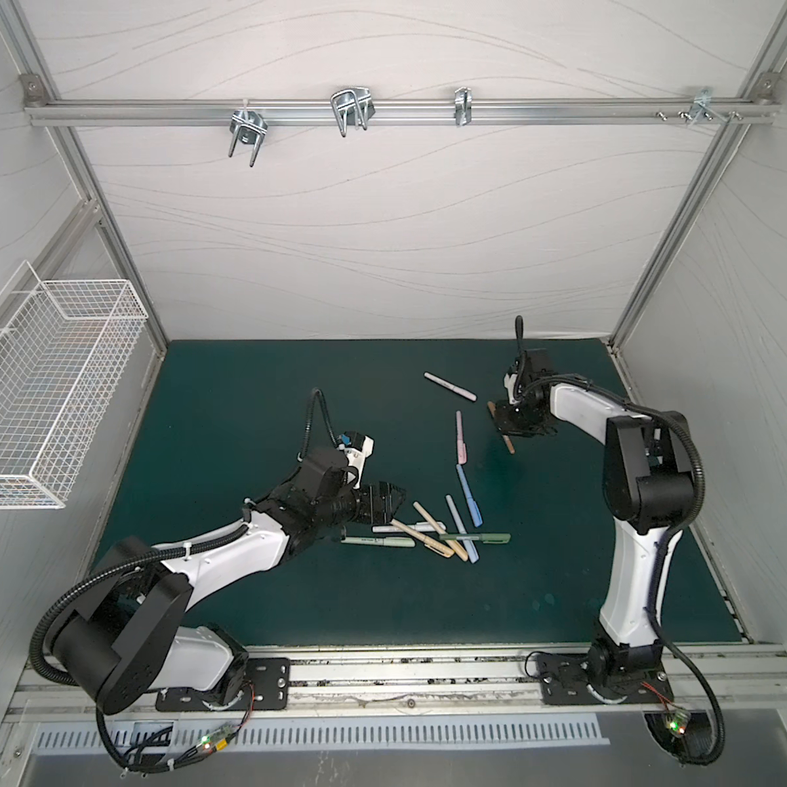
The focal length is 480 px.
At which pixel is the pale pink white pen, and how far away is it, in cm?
(448, 385), 115.3 cm
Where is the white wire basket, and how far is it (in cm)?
(19, 410), 70.3 cm
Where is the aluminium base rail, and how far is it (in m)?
(470, 681), 0.770 m
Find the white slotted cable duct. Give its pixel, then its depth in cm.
(292, 733), 71.7 cm
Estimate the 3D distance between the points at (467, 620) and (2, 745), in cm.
72.7
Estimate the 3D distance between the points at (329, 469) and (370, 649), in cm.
34.5
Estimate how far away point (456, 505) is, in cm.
94.9
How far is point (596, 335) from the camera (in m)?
1.284
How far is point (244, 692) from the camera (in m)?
0.738
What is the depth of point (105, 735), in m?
0.680
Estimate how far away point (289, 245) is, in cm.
105.9
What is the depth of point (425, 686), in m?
0.766
